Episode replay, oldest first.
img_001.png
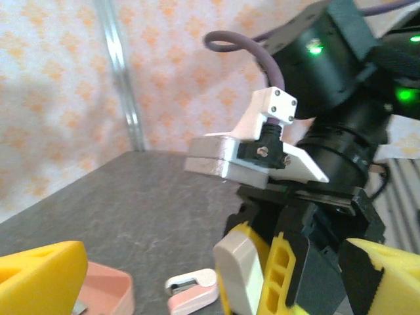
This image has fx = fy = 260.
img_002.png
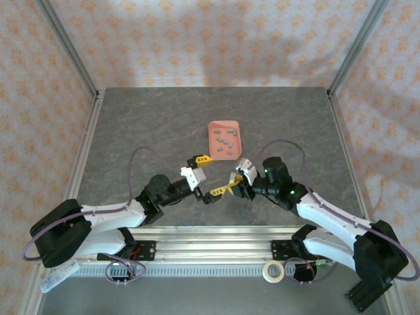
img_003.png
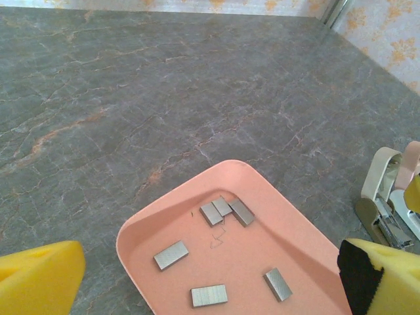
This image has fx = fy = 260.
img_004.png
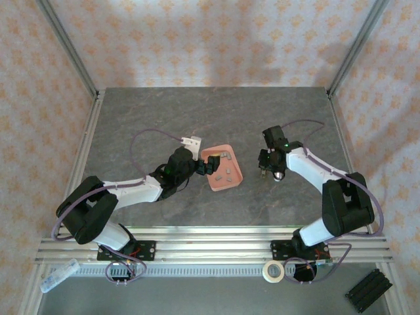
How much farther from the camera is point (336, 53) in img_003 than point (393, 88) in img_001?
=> 36.4 cm
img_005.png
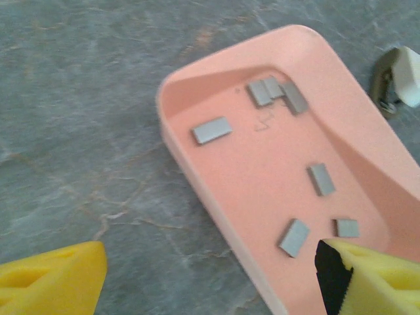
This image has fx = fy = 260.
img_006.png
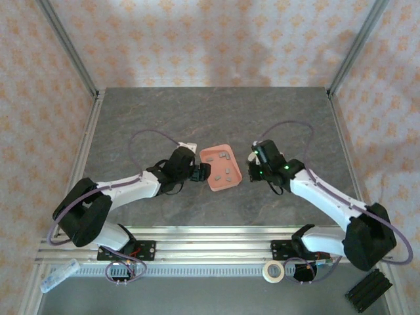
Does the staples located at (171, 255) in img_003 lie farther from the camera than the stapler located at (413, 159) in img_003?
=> no
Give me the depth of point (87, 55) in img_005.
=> approx. 17.5 cm
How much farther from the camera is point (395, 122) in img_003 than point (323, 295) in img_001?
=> 27.7 cm
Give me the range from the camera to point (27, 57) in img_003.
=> approx. 31.5 cm
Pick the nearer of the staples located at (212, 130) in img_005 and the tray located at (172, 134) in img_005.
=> the tray
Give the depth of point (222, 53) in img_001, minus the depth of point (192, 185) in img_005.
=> 50.5 cm
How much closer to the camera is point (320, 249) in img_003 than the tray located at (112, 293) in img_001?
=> 13.3 cm
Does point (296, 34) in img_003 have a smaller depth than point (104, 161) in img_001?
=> yes
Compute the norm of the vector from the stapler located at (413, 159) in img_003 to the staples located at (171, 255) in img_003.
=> approx. 27.3 cm
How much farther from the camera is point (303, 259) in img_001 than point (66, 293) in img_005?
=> 6.8 cm
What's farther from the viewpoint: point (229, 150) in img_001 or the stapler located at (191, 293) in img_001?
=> the stapler located at (191, 293) in img_001
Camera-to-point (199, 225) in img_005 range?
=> approx. 16.4 cm
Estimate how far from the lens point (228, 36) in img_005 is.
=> approx. 21.2 cm
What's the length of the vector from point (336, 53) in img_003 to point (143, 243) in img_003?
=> approx. 55.8 cm
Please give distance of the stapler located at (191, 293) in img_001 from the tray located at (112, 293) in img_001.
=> approx. 11.3 cm
